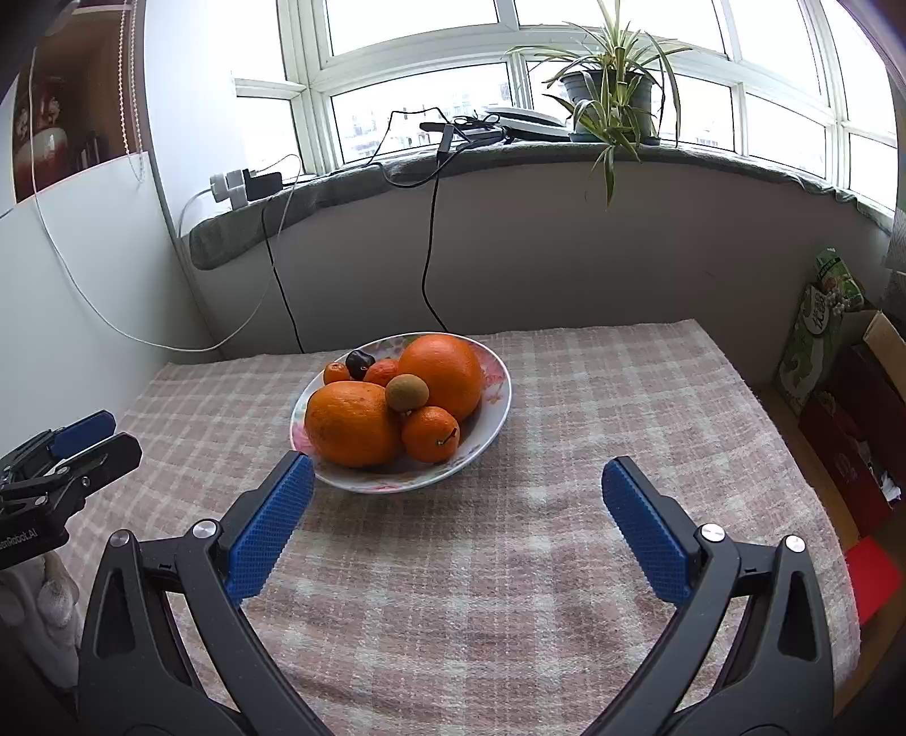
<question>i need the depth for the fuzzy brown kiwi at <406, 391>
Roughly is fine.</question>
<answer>Looks like 0.22 metres.</answer>
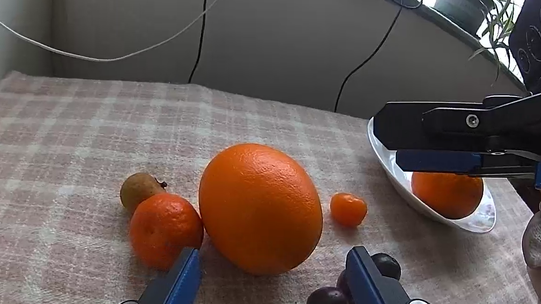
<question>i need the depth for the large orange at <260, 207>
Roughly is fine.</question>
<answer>Looks like 0.13 metres.</answer>
